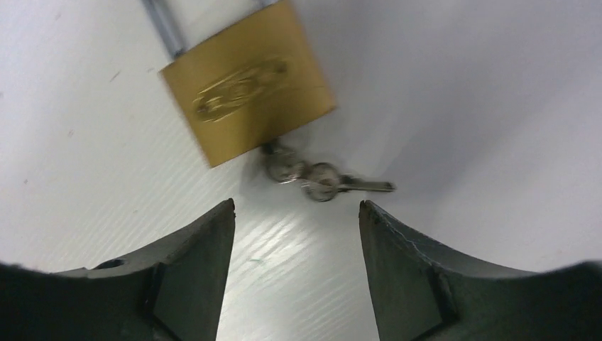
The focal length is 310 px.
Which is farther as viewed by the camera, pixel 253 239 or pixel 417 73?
pixel 253 239

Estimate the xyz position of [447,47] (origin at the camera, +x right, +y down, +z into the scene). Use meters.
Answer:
(0.065, -0.054, 0.133)

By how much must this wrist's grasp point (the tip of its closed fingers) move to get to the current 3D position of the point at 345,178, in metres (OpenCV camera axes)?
(0.025, -0.013, 0.005)

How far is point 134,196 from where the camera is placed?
0.173 m

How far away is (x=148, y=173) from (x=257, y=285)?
8.8cm

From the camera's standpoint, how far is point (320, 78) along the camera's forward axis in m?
0.129

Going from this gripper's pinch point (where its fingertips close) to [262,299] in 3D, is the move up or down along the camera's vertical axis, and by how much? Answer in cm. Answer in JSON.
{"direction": "down", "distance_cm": 5.8}

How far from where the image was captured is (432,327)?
2.63 inches

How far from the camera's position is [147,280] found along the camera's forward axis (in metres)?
0.063

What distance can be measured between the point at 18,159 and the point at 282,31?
0.172m

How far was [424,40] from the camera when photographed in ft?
0.439

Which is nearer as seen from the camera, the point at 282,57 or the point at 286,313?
the point at 282,57

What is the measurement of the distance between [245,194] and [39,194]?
0.128 m

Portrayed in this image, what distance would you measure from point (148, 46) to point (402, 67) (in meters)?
0.123

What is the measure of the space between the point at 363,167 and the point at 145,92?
0.117 m

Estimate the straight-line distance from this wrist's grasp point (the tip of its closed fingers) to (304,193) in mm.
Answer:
12

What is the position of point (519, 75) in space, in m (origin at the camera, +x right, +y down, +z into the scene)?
(0.096, -0.042, 0.132)

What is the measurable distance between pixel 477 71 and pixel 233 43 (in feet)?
0.349

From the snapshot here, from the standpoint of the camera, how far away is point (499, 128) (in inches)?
5.47

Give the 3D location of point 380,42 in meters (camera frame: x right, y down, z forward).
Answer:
(0.036, -0.057, 0.136)

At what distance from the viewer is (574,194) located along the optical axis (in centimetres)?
14.2

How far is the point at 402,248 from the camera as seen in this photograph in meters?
0.088

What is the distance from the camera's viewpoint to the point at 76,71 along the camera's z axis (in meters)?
0.158

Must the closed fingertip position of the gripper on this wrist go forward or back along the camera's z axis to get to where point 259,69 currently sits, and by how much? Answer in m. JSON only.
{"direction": "back", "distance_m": 0.021}

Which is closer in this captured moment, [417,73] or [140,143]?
[417,73]
